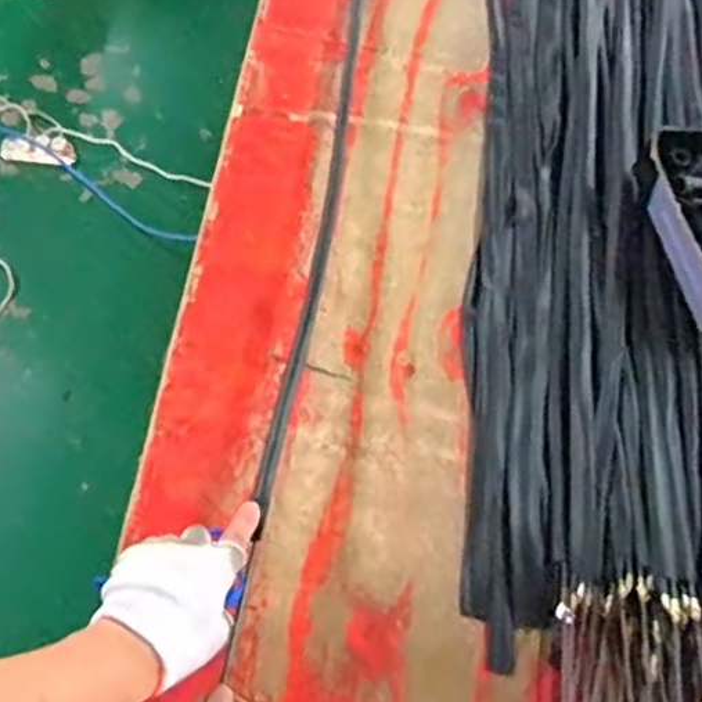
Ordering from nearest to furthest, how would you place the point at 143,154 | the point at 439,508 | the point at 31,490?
1. the point at 439,508
2. the point at 31,490
3. the point at 143,154

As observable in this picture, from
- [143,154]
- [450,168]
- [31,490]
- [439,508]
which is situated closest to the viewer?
[439,508]

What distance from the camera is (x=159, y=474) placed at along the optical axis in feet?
2.428

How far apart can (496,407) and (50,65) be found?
171.2 centimetres

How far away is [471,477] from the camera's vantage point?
2.624 feet

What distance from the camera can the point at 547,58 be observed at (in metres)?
1.127

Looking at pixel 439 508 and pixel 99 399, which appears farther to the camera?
pixel 99 399

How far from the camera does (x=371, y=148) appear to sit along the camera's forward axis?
1.003m

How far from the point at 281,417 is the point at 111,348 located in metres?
0.902

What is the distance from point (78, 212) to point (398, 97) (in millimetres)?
954

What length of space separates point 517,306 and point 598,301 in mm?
98

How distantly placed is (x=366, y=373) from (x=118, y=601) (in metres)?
0.375

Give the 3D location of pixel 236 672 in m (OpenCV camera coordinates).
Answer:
(-0.101, 0.279, 0.677)

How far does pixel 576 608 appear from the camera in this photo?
2.426 ft

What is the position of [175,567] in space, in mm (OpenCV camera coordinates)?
(-134, 164, 581)

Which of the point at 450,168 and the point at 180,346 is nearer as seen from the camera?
the point at 180,346

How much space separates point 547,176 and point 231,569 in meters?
0.661

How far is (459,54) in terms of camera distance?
111.8 centimetres

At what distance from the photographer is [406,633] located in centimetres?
71.2

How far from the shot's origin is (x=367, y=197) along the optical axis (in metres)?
0.962

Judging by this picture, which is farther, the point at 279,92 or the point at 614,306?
the point at 279,92

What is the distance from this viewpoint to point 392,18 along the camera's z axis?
112.8 centimetres

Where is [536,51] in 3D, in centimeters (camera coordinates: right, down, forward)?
(26.8, -43.6, 113.2)
